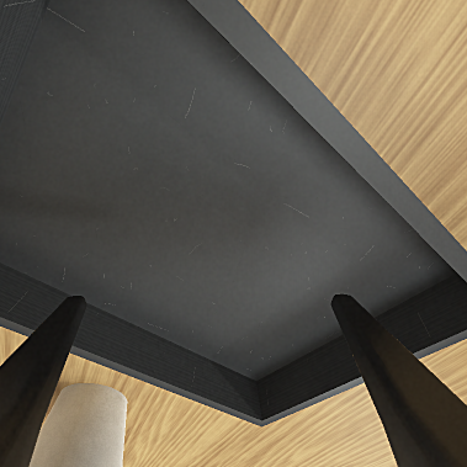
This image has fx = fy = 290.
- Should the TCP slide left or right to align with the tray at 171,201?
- Left.
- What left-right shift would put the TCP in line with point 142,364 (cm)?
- For point 142,364: 3.5cm left.
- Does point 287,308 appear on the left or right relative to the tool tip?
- Right, that's it.
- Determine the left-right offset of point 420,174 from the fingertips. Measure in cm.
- 8.7cm right to line up with point 420,174.
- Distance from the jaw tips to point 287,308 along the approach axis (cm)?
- Approx. 4.0cm.
